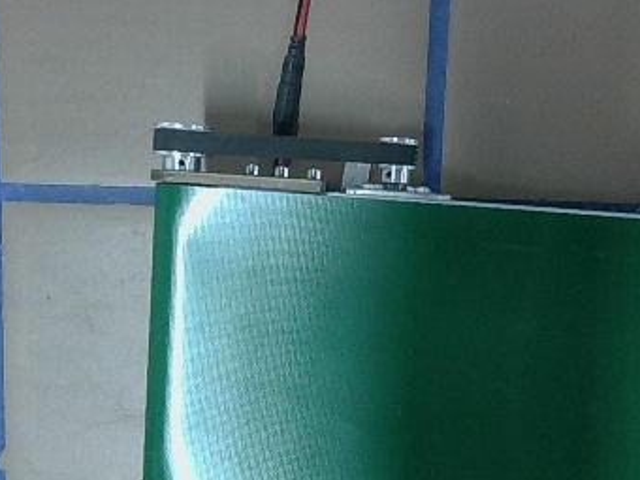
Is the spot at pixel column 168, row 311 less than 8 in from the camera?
no
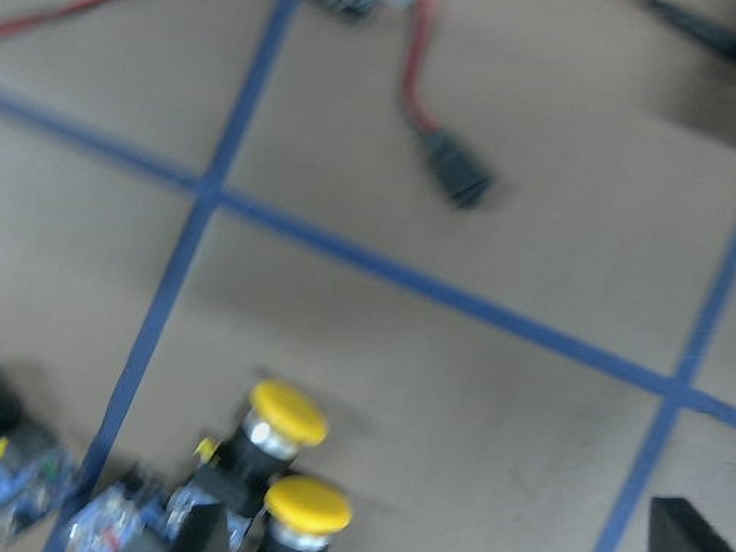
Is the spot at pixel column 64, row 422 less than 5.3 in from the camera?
no
